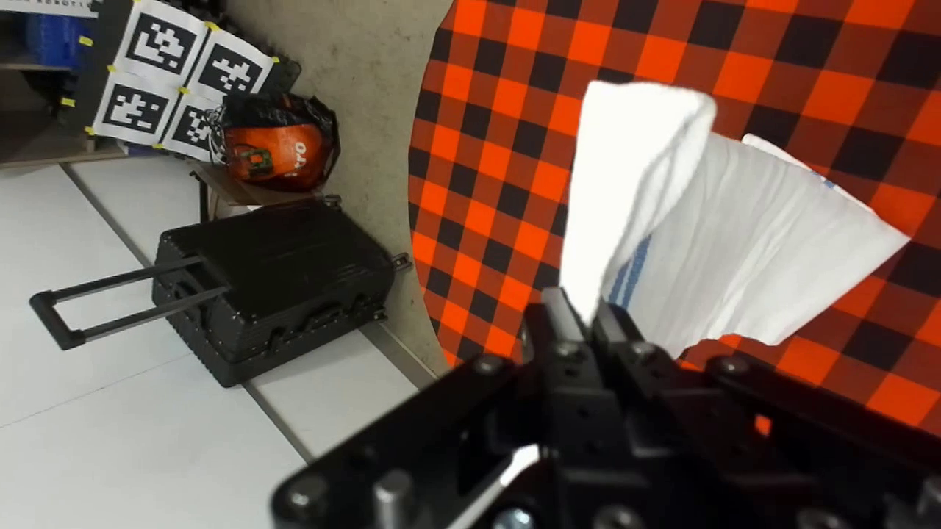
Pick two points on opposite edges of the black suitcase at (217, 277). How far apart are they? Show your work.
Actual size ≈ 46.8 cm
Edges: (193, 224), (261, 374)
Size in the image = √((261 − 193)² + (374 − 224)²) = 165 px
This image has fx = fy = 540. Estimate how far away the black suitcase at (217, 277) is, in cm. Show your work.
Depth = focal length × actual size / size in the image = 540 × 46.8 / 165 = 153.2 cm
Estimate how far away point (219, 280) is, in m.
1.435
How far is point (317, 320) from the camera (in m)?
1.636
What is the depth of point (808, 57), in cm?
48.8
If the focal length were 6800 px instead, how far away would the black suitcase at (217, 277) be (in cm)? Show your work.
Depth = focal length × actual size / size in the image = 6800 × 46.8 / 165 = 1928.7 cm
